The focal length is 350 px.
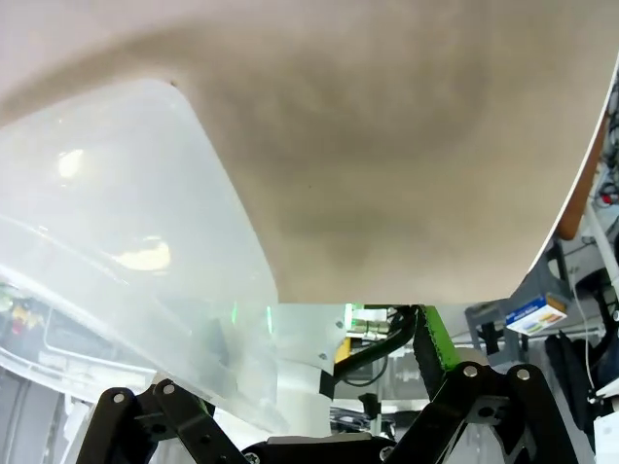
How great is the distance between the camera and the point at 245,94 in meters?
0.129

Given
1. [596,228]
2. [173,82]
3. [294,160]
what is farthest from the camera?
[596,228]

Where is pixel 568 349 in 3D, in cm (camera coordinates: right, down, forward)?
(162.2, 72.6, 170.1)

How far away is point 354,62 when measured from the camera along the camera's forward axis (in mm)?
115

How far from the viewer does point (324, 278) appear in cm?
22.8

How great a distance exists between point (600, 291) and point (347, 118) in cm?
251.9

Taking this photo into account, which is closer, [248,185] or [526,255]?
[248,185]

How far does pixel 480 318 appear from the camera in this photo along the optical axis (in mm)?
1713

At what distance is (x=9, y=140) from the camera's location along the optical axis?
138 mm

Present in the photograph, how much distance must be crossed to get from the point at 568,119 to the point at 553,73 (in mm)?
25

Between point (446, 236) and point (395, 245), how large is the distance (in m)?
0.029

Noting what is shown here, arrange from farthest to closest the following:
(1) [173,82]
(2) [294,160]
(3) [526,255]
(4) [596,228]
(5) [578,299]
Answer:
(5) [578,299] → (4) [596,228] → (3) [526,255] → (2) [294,160] → (1) [173,82]

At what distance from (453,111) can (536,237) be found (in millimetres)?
105

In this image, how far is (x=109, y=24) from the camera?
103 millimetres

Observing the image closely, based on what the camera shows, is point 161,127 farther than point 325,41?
Yes

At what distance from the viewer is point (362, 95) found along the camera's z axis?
0.125 meters

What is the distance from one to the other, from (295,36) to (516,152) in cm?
10.4

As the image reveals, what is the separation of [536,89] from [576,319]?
2.398 metres

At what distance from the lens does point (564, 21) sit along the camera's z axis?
8.6cm

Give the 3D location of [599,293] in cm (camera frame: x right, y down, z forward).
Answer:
(191.0, 39.3, 174.9)

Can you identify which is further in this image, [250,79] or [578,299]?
[578,299]

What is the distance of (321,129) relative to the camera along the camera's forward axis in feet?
0.459

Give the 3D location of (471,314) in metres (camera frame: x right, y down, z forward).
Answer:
(0.876, 0.444, 1.743)
